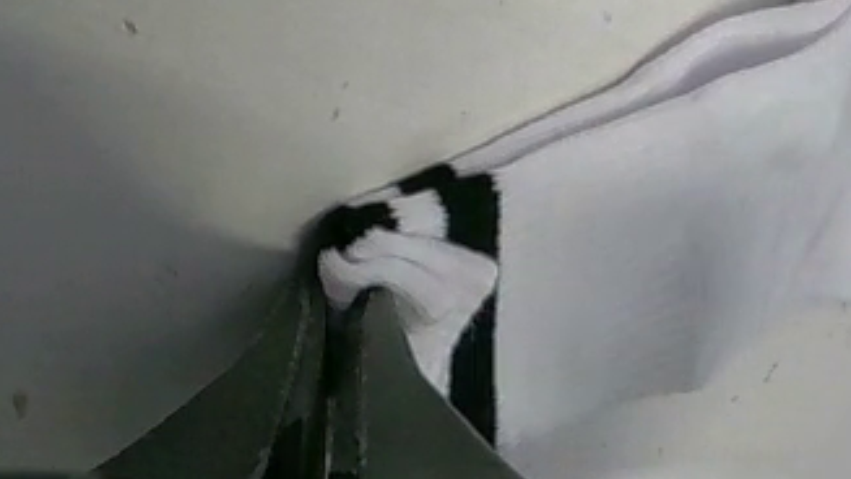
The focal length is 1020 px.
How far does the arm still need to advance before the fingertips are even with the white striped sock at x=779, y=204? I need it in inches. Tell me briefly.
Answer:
Roughly 2.3 inches.
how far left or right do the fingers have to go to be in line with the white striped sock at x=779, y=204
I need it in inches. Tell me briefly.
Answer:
About 3.6 inches to the right, I think.
